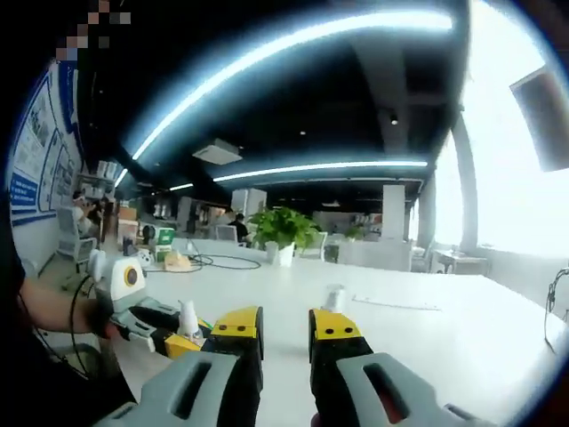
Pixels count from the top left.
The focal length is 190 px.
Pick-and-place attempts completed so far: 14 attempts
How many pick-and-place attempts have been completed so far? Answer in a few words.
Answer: 14 attempts
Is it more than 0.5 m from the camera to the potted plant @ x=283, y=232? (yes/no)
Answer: yes
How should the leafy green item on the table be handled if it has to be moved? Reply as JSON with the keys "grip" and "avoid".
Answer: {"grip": "hold the white pot and keep it upright", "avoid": "pulling or squeezing the leaves"}
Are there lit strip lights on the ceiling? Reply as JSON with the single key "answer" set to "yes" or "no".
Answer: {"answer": "yes"}
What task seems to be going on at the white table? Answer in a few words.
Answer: Handling small objects with grippers
